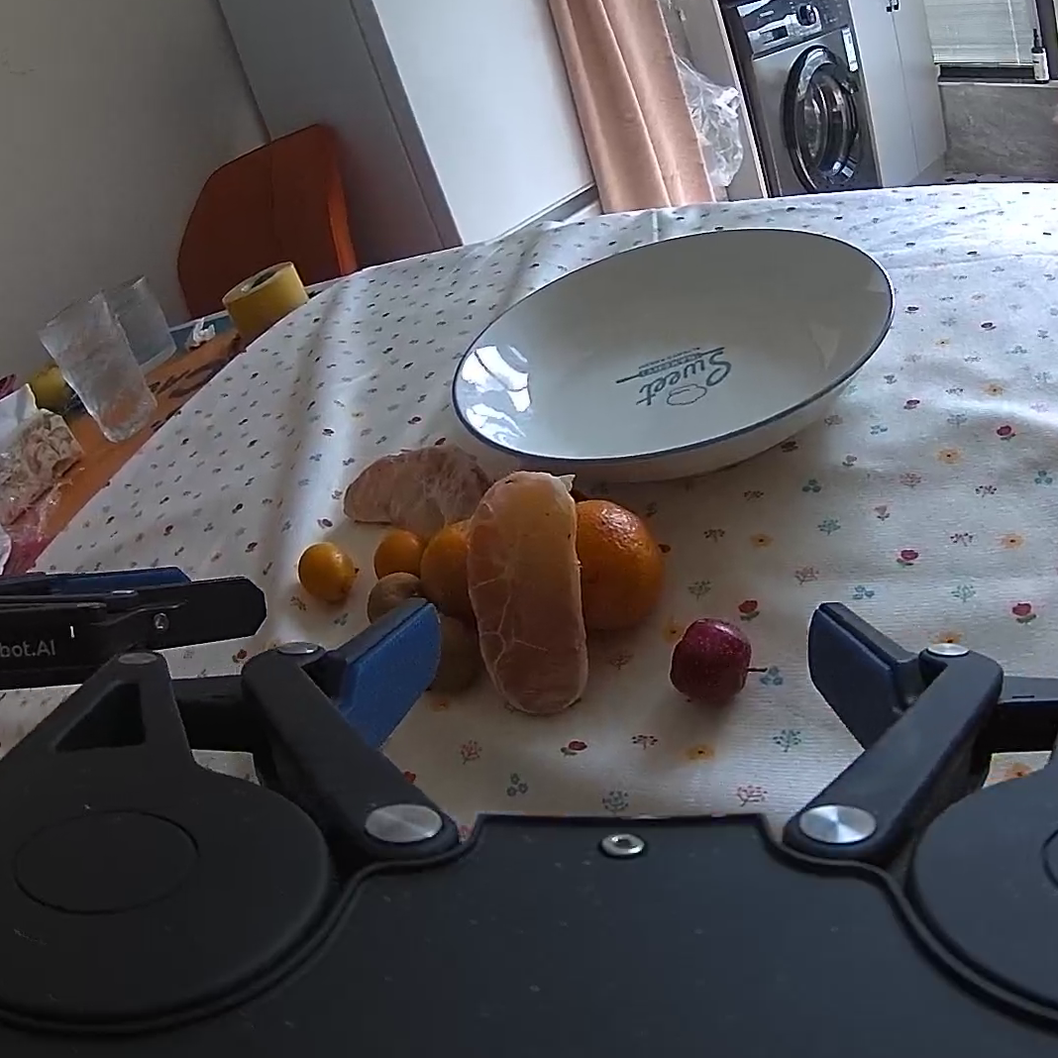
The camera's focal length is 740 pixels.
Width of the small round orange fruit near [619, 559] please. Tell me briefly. Around 1.1 inches, I'd say.
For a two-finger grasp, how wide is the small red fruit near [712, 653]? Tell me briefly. About 0.9 inches across.
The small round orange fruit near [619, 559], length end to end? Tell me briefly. Somewhere around 1.6 inches.
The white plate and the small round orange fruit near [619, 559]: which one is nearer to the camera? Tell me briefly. The small round orange fruit, by the look of it.
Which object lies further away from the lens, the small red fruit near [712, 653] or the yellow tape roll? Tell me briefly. The yellow tape roll is further.
